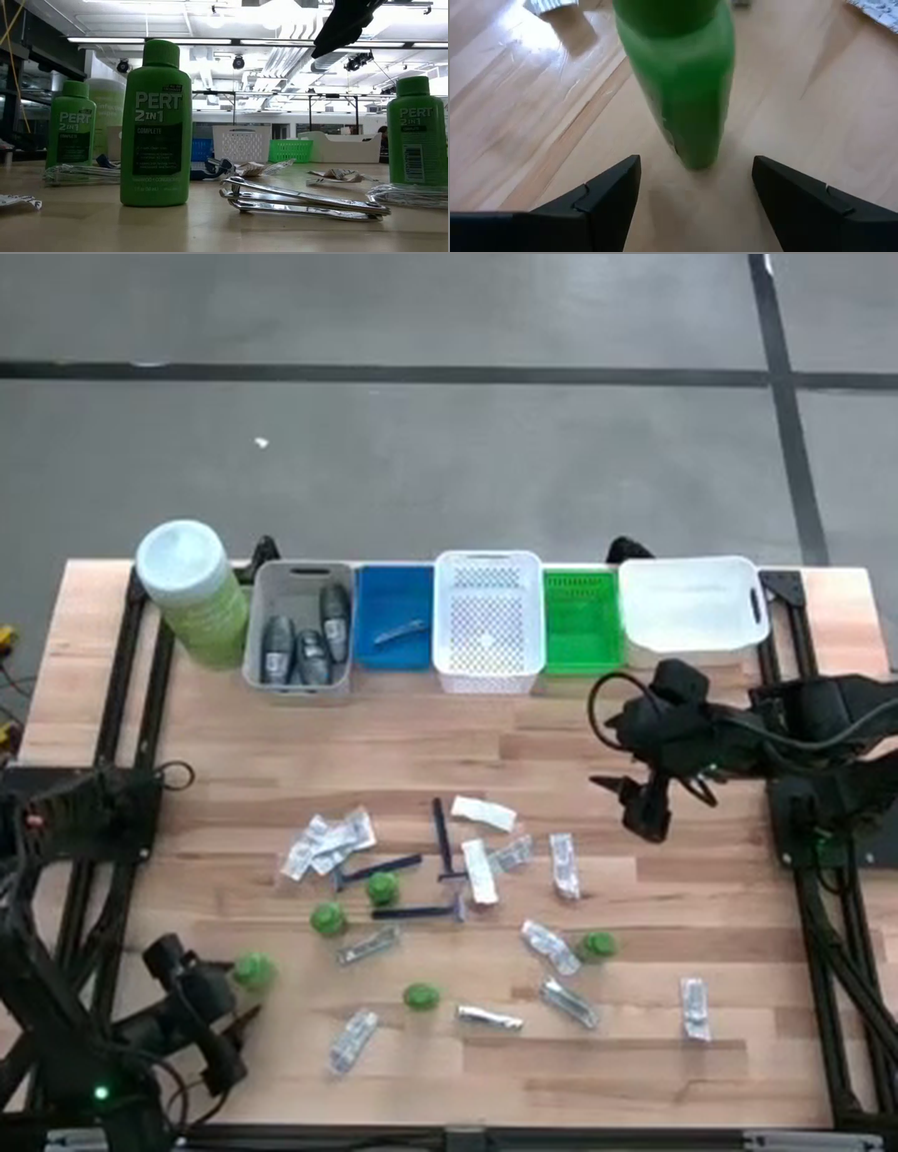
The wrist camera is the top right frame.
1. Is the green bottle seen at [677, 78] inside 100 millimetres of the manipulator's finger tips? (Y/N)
Y
